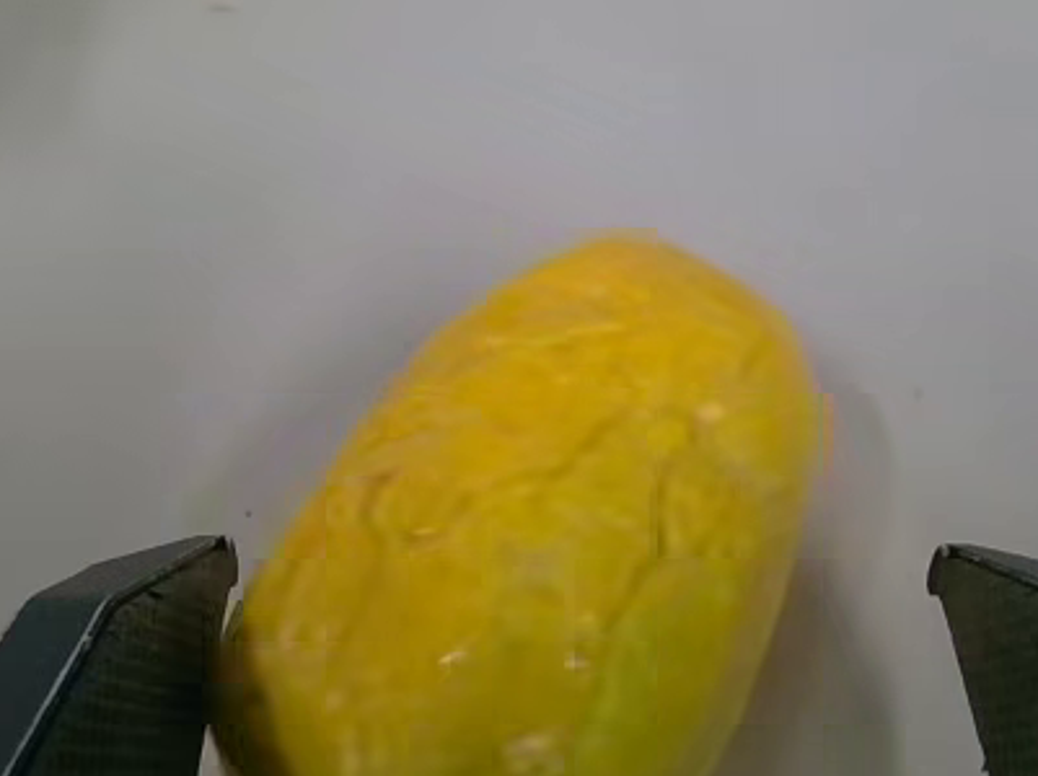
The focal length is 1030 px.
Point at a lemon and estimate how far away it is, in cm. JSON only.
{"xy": [534, 598], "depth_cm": 7.7}
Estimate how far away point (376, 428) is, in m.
0.10
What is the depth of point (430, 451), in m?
0.09
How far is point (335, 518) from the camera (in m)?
0.09
